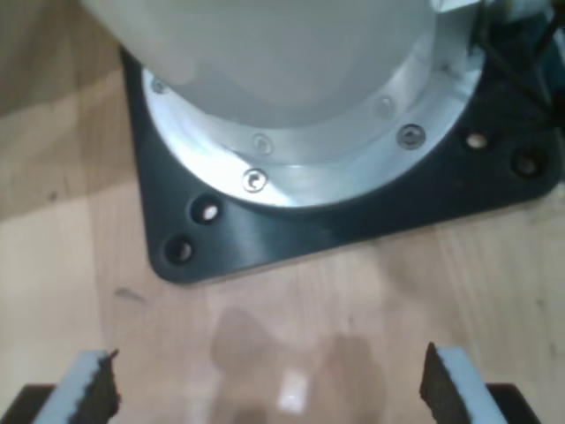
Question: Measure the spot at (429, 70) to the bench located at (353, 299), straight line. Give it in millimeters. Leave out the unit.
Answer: 79

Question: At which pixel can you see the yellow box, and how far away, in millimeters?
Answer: Yellow box not visible.

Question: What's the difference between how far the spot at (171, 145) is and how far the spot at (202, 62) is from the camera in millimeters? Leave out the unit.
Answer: 75

